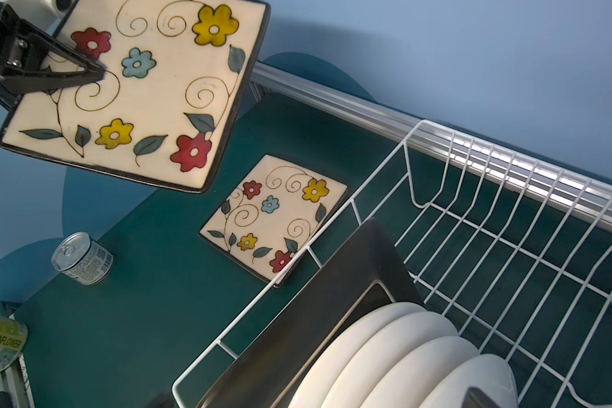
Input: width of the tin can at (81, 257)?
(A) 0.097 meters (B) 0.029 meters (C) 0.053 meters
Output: (A) 0.097 meters
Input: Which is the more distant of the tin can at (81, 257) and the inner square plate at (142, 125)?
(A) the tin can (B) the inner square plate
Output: (A) the tin can
